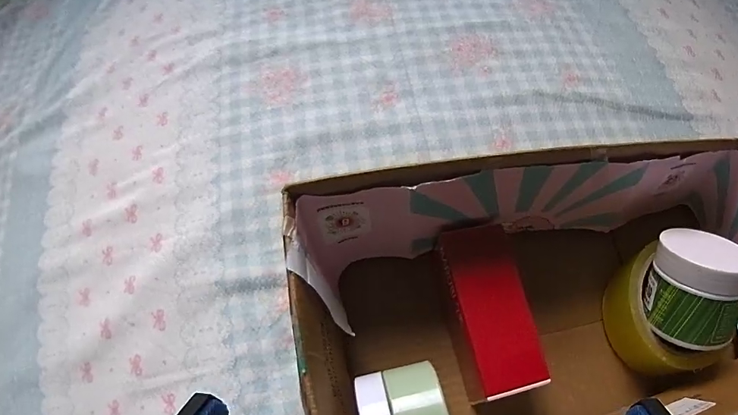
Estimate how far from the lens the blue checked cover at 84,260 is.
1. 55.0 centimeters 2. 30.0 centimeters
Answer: 2
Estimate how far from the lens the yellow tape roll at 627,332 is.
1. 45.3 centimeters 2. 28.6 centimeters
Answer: 2
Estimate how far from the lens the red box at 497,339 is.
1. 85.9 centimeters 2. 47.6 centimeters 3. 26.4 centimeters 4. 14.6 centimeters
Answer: 3
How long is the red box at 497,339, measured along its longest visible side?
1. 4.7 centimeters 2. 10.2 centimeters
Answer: 2
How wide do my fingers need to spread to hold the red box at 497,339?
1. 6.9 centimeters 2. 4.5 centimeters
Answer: 2
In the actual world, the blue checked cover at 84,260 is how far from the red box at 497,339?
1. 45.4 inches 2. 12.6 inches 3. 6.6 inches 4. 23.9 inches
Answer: 2
